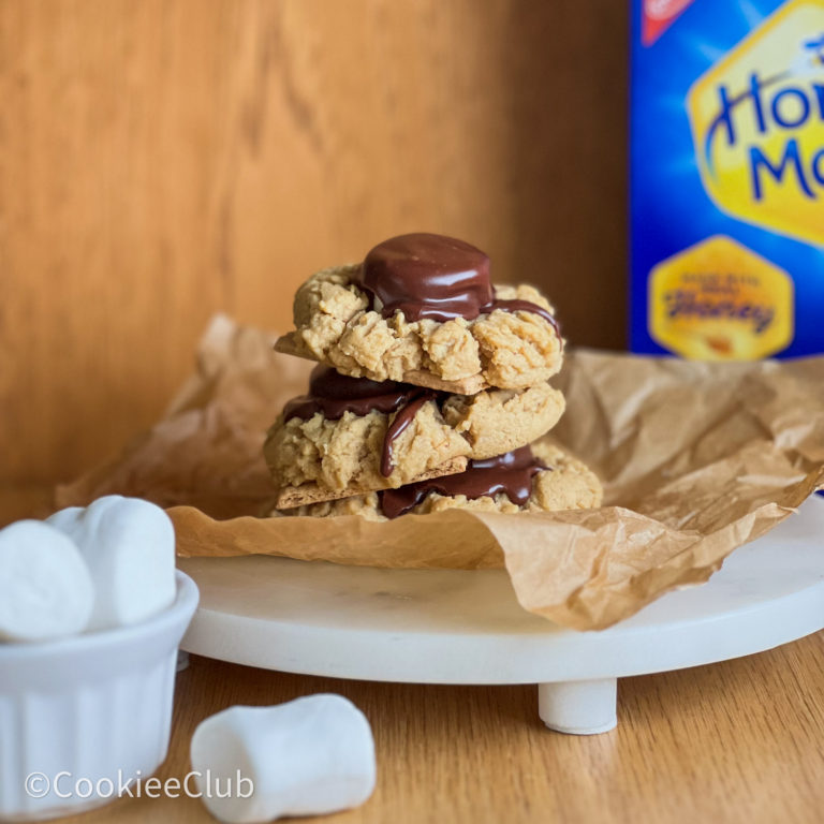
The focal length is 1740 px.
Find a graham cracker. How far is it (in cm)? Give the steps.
Pixel: (352, 489)
Opposite edges: (275, 502), (466, 466)
Apparent span = sqrt((466 - 275)**2 + (502 - 466)**2) = 194 px
Physical span ~ 4.7 cm
Depth = focal length * physical span / apparent span = 1740 * 4.7 / 194 = 42.2 cm
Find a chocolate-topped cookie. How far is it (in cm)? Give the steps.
Pixel: (480, 488)
Opposite edges: (274, 514), (592, 475)
Apparent span = sqrt((592 - 274)**2 + (514 - 475)**2) = 320 px
Physical span ~ 7.9 cm
Depth = focal length * physical span / apparent span = 1740 * 7.9 / 320 = 43.0 cm
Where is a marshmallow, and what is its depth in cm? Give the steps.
Pixel: (123, 557)
Opposite edges: (101, 498), (146, 618)
Apparent span = sqrt((146 - 101)**2 + (618 - 498)**2) = 128 px
Physical span ~ 2.5 cm
Depth = focal length * physical span / apparent span = 1740 * 2.5 / 128 = 34.0 cm
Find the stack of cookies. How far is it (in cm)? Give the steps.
Pixel: (422, 392)
Opposite edges: (277, 347), (560, 414)
Apparent span = sqrt((560 - 277)**2 + (414 - 347)**2) = 291 px
Physical span ~ 7.0 cm
Depth = focal length * physical span / apparent span = 1740 * 7.0 / 291 = 41.9 cm
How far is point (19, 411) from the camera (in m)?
0.587
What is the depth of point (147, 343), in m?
0.605
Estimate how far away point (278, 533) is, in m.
0.394
